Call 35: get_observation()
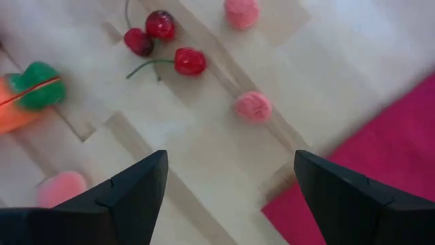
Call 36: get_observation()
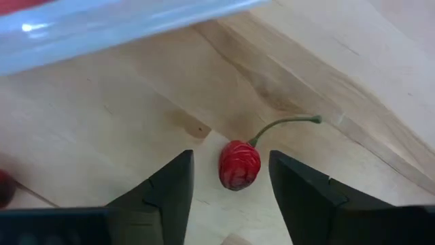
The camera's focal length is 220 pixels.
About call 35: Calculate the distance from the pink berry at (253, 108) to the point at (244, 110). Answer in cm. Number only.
0.8
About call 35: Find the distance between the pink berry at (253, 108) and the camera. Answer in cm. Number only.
16.9
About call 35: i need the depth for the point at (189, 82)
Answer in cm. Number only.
18.8
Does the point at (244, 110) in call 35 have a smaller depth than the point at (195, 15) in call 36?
nope
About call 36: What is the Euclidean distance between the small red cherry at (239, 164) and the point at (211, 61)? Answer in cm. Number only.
5.0
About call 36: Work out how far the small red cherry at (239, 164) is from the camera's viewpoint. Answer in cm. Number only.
10.2
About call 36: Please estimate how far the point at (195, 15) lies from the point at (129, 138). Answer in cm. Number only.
6.7
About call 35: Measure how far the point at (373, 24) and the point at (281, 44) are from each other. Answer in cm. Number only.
7.9
